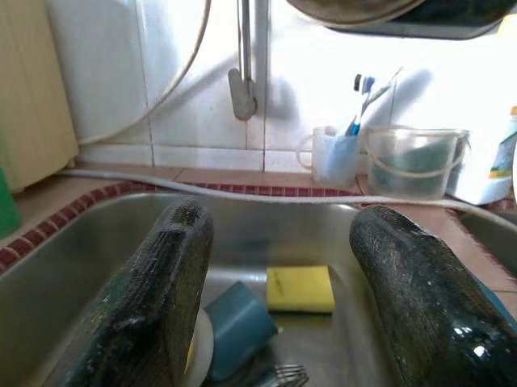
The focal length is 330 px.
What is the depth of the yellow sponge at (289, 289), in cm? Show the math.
Real span ≈ 9.2 cm
Edges: (266, 289), (331, 289)
Span in pixels = 331 - 266 = 65 px
Depth = focal length * real span / span in pixels = 330 * 9.2 / 65 = 46.7 cm
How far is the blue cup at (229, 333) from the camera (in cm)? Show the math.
Real span ≈ 7.6 cm
Edges: (206, 307), (250, 357)
Span in pixels = sqrt((250 - 206)^2 + (357 - 307)^2) = 67 px
Depth = focal length * real span / span in pixels = 330 * 7.6 / 67 = 37.4 cm
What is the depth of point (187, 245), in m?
0.073
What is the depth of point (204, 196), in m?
0.468
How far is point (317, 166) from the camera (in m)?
0.474
